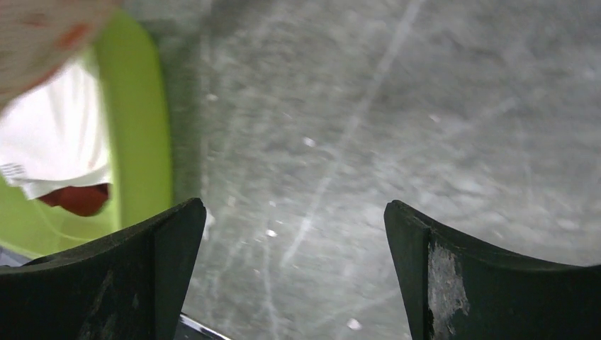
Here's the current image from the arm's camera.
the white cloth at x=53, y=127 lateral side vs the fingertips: Left
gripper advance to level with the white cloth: 158 mm
